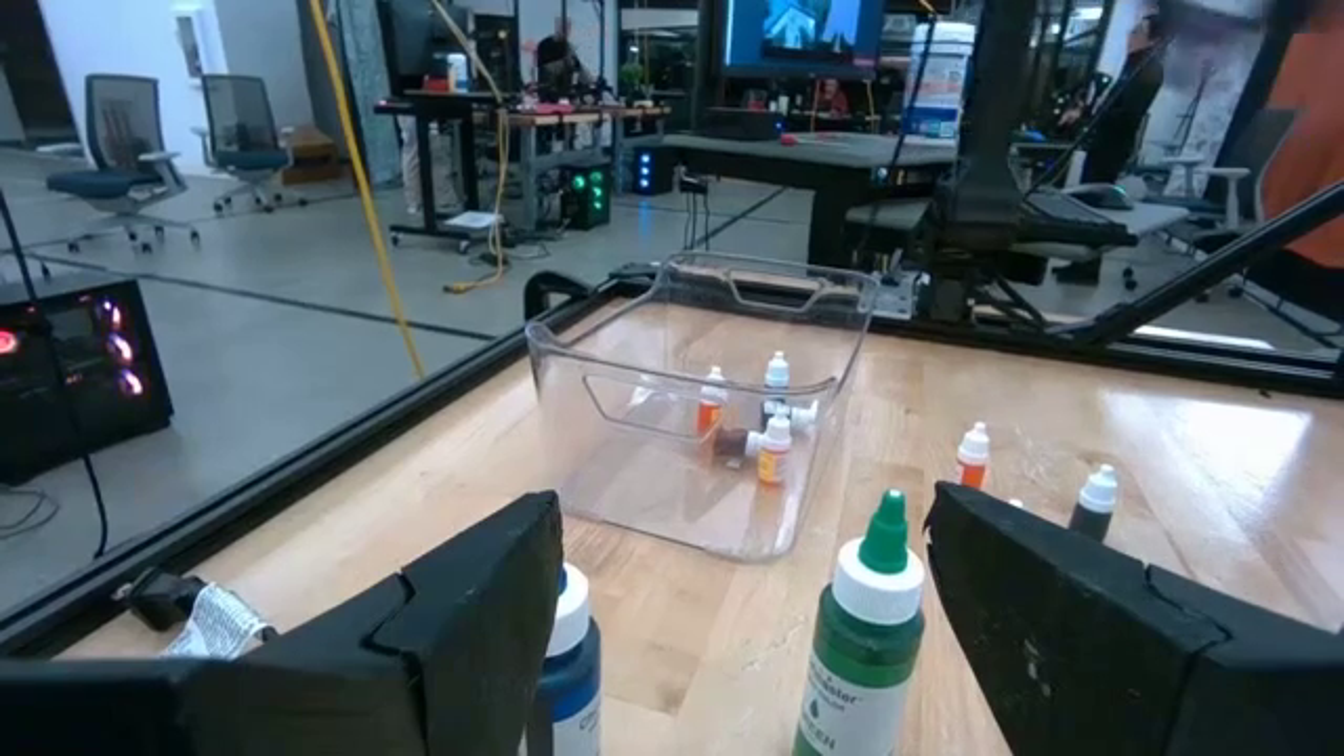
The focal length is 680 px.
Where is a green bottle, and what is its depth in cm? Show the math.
Position in the image: (870, 618)
Edge pixels: (817, 617), (920, 636)
Apparent size = sqrt((920 - 817)**2 + (636 - 617)**2) = 105 px
Actual size ~ 3.2 cm
Depth = focal length * actual size / apparent size = 680 * 3.2 / 105 = 20.7 cm
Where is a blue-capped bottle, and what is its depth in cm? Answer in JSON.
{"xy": [561, 706], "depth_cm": 20.7}
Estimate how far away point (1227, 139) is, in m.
3.509
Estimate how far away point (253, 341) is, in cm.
266.5
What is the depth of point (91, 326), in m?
1.942
